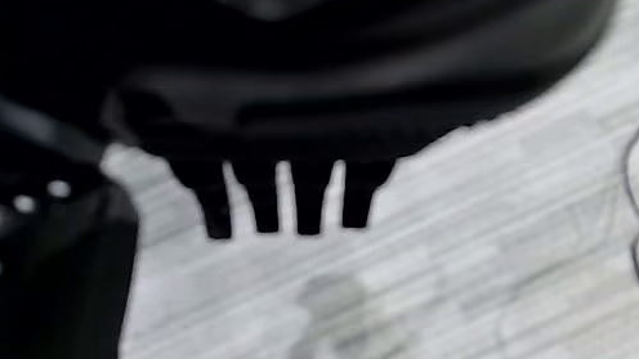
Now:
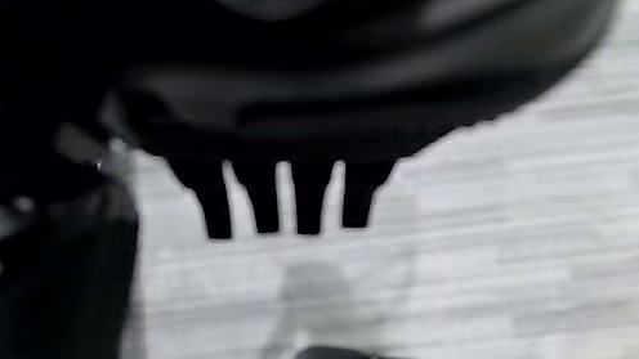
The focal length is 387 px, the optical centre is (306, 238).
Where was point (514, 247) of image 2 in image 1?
[443, 238]
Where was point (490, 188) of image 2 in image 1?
[404, 192]
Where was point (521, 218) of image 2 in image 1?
[440, 210]
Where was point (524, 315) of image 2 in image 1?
[472, 297]
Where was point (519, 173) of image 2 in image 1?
[425, 171]
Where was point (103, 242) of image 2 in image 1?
on the gripper
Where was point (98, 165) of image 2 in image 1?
on the gripper
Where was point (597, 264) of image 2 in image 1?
[519, 230]
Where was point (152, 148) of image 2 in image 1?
on the gripper
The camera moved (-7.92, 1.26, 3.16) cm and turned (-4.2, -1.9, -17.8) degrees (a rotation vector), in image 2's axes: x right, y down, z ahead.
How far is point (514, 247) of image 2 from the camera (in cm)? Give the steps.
Match in image 1: (443, 238)
Lens distortion: small
With the camera's turn undone = (443, 238) rotated by (4.2, 1.9, 17.8) degrees = (455, 254)
Shift in x = 455 - 514 = -59 px
Pixels from centre = 455 - 306 = 149 px
Depth = (focal length · move right - pixels from centre · move ahead) / shift = (387 · (-7.92) - 149 · 3.16) / (-59) = (-3065.04 - 470.84) / (-59) = -3535.88 / (-59) = 59.9 cm
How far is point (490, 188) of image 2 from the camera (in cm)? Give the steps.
Match in image 1: (404, 192)
Lens distortion: small
With the camera's turn undone = (404, 192) rotated by (4.2, 1.9, 17.8) degrees = (432, 198)
Shift in x = 432 - 490 = -58 px
Pixels from centre = 432 - 306 = 126 px
Depth = (focal length · move right - pixels from centre · move ahead) / shift = (387 · (-7.92) - 126 · 3.16) / (-58) = (-3065.04 - 398.16) / (-58) = -3463.2 / (-58) = 59.7 cm
